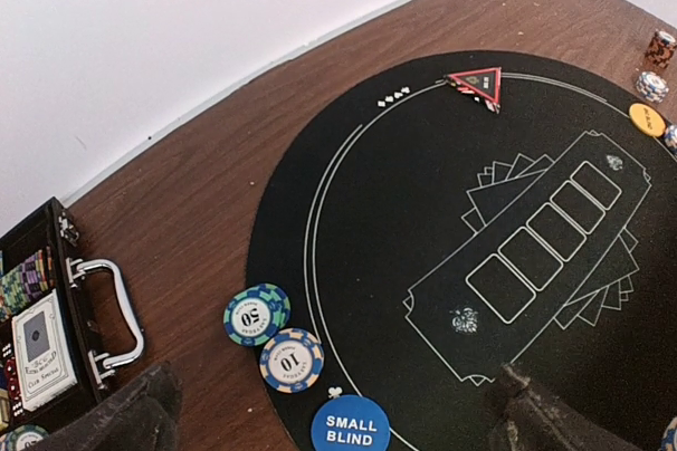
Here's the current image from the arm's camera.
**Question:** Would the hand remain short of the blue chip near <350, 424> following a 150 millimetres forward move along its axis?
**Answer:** No

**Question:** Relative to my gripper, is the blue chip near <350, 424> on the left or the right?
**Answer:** To center on the blue chip near <350, 424>, the arm must translate right.

